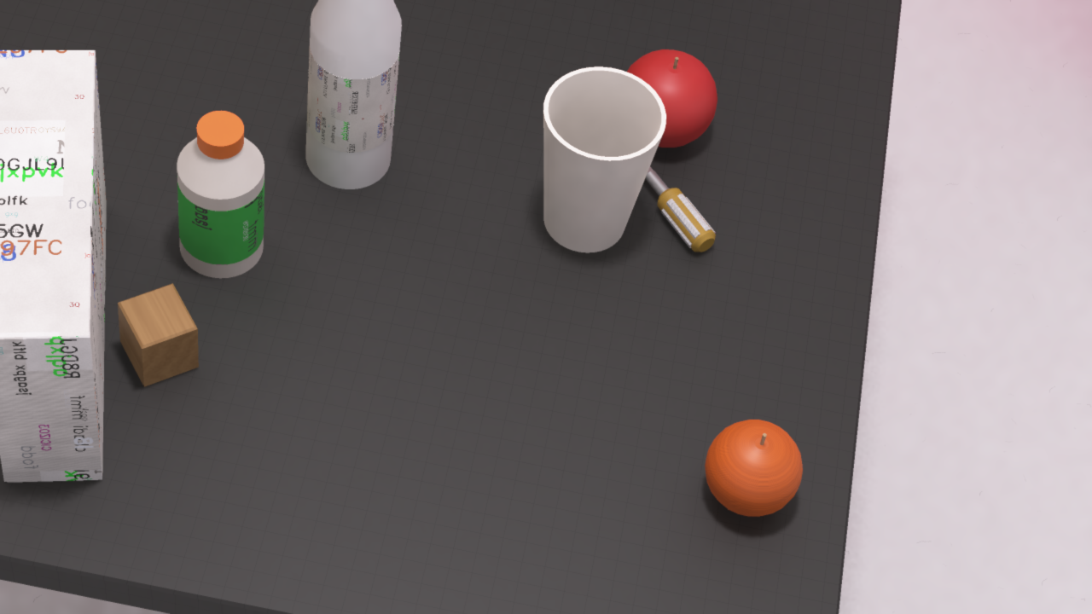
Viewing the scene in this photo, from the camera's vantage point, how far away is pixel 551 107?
60.97 inches

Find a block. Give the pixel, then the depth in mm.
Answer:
[158, 334], 1475 mm

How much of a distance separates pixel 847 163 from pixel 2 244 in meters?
0.630

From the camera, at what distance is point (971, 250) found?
2.437 m

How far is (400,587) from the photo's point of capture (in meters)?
1.437

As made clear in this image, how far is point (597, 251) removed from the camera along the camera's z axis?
161.1 centimetres

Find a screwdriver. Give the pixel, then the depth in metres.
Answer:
(682, 215), 1.613 metres

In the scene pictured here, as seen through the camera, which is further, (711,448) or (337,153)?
(337,153)

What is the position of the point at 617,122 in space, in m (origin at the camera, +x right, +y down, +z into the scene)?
(0.049, -0.127, 1.588)

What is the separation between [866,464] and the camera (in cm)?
226.2

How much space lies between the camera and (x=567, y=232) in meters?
1.593

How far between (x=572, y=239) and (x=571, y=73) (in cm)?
11.9

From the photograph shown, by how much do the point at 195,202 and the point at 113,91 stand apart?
188 millimetres

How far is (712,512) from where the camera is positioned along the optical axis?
4.902 feet

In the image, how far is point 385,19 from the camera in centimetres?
150.6

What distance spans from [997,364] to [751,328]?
0.831 metres

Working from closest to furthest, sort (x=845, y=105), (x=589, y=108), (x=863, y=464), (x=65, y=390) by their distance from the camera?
(x=65, y=390), (x=589, y=108), (x=845, y=105), (x=863, y=464)

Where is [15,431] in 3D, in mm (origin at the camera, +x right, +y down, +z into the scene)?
(-322, 75, 1406)

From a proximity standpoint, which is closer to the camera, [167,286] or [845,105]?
[167,286]
